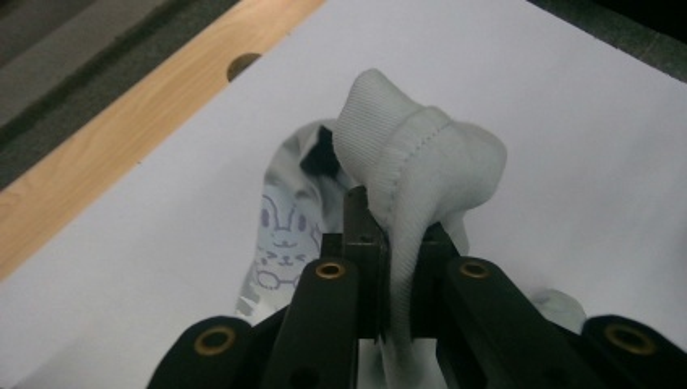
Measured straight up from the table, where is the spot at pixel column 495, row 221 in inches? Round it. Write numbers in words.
Zero inches.

